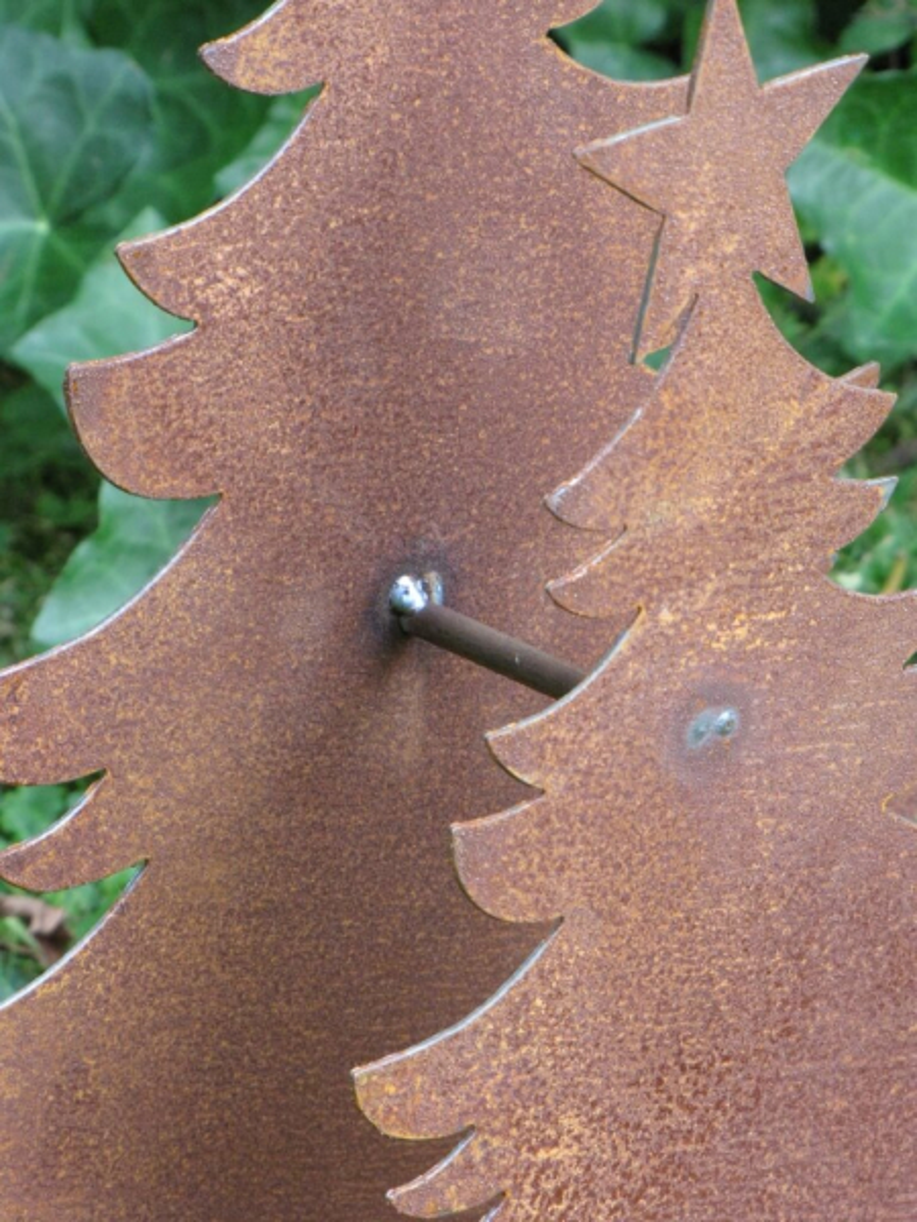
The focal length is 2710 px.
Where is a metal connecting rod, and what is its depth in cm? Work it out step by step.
Pixel: (477, 640)
Edge pixels: (390, 593), (571, 689)
Apparent size = √((571 − 390)² + (689 − 593)²) = 205 px
Physical size ≈ 4.8 cm
Depth = focal length × physical size ÷ apparent size = 2710 × 4.8 ÷ 205 = 63.5 cm
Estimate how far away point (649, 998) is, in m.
0.587
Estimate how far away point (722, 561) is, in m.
0.577
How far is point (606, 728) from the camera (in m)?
0.573
